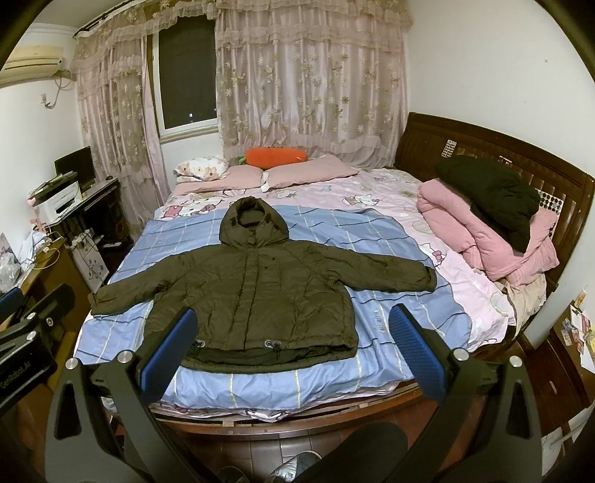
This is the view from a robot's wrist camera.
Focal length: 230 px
**Please compute the straight-line distance between the wooden headboard located at [474, 140] and the folded pink quilt located at [483, 238]. No need to be exact.**
864 millimetres

**depth of the wooden headboard located at [474, 140]
No need to be exact.**
1027 millimetres

**Estimate the distance that separates the point at [299, 170] and the point at [444, 224]. No need to be exact.**
1072 millimetres

**Compute the depth of the folded pink quilt located at [483, 238] in camera coordinates. No need to be exact.**
653 millimetres

**Range to the point at [261, 248]? No need to be exact.**
870 millimetres

